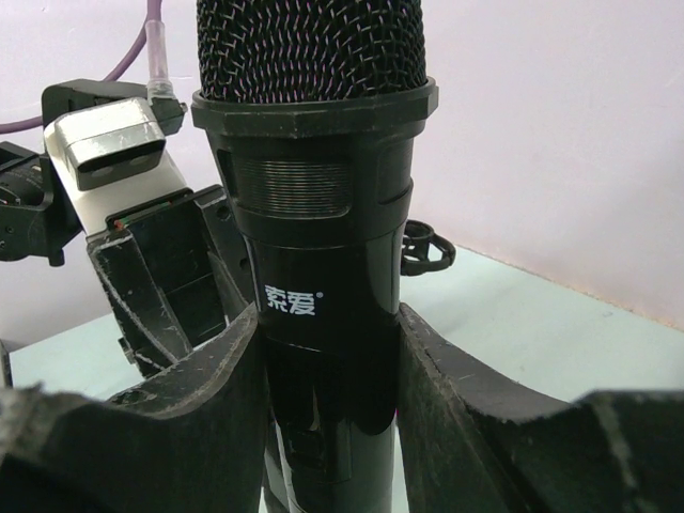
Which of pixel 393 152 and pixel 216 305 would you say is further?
pixel 216 305

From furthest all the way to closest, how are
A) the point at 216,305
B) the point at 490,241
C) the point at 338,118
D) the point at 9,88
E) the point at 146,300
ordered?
the point at 490,241
the point at 9,88
the point at 216,305
the point at 146,300
the point at 338,118

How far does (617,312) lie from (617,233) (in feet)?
0.35

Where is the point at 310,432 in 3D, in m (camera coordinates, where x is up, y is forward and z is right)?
(-0.045, 0.117, -0.008)

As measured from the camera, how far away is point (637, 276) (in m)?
0.62

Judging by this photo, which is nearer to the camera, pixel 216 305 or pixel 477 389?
pixel 477 389

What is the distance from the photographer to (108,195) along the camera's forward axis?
0.772 ft

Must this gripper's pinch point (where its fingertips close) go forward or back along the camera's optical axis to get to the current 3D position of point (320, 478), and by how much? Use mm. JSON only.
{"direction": "back", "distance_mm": 26}

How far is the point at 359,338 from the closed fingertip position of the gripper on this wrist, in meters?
0.04

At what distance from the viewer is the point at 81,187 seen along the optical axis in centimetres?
22.2

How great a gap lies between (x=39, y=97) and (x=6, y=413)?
2.561 ft

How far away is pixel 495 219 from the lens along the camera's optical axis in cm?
77.3

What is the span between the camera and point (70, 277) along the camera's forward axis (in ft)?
2.47

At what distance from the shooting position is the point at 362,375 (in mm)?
110

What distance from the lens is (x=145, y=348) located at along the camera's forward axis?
0.838 feet

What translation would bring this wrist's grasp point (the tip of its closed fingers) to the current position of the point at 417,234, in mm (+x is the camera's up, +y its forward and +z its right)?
(40, 327, 80)

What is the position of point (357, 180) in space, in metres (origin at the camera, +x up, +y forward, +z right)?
(0.014, 0.085, 0.003)

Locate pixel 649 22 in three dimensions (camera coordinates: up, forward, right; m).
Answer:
(0.260, 0.514, 0.342)

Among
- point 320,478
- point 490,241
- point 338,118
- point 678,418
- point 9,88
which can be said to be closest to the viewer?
point 678,418

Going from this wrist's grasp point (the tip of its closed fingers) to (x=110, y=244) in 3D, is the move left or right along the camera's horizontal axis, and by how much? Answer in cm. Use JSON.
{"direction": "left", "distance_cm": 10.9}

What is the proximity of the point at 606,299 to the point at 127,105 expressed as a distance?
67.3 centimetres

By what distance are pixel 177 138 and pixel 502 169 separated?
543 mm

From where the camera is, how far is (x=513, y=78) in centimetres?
66.2

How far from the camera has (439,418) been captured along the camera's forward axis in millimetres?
72

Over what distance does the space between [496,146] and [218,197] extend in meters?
0.58

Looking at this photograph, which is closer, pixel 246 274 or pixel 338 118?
pixel 338 118

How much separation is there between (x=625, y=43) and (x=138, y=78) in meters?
0.67
